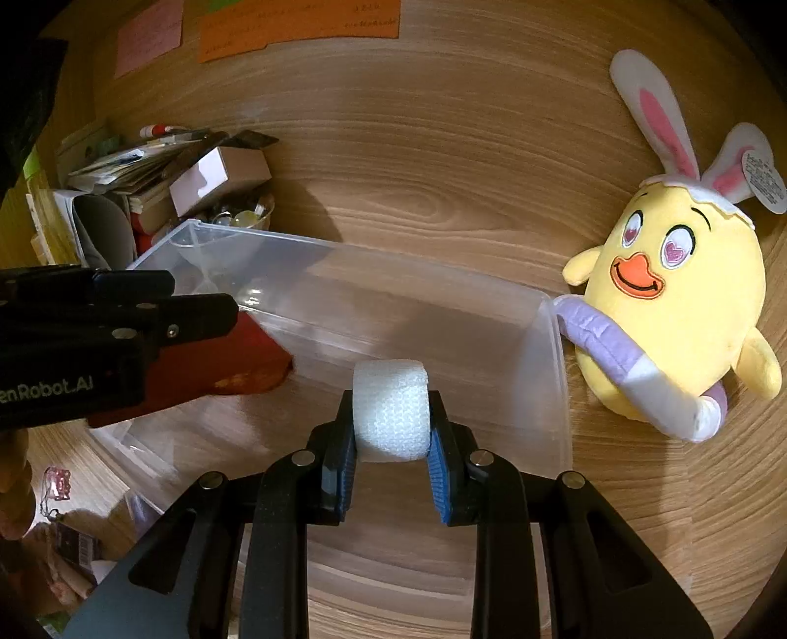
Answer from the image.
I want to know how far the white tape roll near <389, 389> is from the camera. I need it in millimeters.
101 mm
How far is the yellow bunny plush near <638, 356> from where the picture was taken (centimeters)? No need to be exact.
12 cm
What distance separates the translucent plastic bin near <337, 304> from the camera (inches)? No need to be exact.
8 in
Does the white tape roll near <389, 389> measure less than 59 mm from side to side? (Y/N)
Y
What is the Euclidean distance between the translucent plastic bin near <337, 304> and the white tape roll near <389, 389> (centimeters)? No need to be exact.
11 cm
